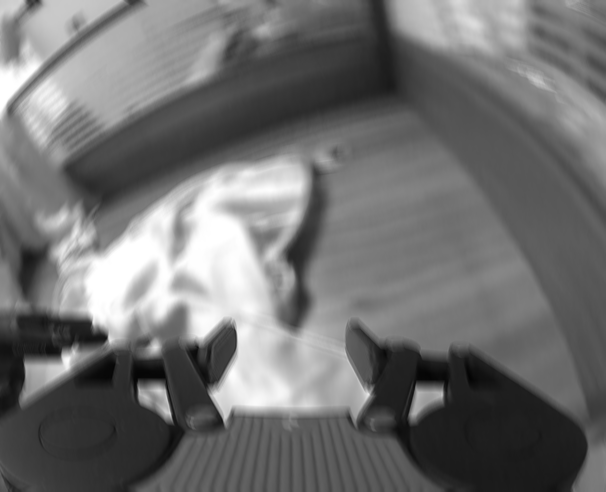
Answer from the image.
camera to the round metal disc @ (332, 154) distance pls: 41 cm.
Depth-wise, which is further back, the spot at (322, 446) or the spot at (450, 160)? The spot at (450, 160).
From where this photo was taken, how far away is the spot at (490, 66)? 20 cm.
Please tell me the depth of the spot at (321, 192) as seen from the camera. 37 cm.
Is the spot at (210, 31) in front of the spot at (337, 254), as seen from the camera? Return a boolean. False
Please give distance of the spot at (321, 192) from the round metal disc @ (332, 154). 7 cm.
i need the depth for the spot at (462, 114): 29 cm.
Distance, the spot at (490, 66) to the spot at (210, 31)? 42 cm.
